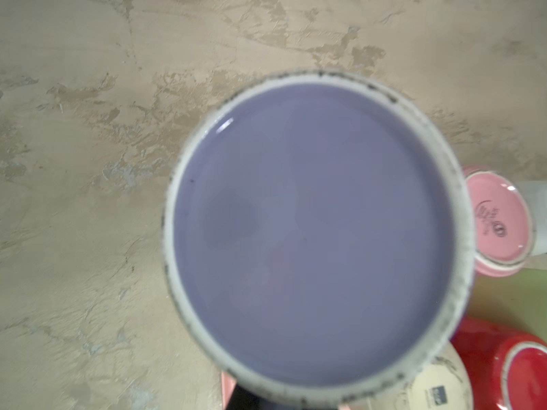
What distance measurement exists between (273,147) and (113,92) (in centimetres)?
32.5

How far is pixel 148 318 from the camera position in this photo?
23.5 centimetres

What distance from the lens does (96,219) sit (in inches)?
9.83

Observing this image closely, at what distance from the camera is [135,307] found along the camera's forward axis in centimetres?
23.6

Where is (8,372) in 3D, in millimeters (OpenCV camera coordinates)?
(-231, 138, 213)

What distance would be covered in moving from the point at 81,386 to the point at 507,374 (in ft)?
1.186

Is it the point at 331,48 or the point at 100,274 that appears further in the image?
the point at 331,48

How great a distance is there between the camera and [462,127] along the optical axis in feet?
1.139

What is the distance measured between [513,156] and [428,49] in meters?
0.215

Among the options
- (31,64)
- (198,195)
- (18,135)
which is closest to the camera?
(198,195)

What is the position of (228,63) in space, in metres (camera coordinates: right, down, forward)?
(-0.062, -0.185, 0.316)

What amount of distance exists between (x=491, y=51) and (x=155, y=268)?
636 mm

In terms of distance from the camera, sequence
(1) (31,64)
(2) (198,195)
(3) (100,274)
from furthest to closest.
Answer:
1. (1) (31,64)
2. (3) (100,274)
3. (2) (198,195)

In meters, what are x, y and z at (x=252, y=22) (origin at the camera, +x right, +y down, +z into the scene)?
(-0.030, -0.256, 0.338)

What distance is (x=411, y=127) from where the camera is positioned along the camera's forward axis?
0.046 metres

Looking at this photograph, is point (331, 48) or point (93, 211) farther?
point (331, 48)

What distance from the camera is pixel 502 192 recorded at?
18.4cm

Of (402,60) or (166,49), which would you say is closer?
(166,49)

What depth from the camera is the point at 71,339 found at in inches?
8.80

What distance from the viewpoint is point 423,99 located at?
349 mm

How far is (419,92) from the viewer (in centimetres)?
35.2

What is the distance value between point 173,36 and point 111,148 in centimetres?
17.0

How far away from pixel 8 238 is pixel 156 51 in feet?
0.841
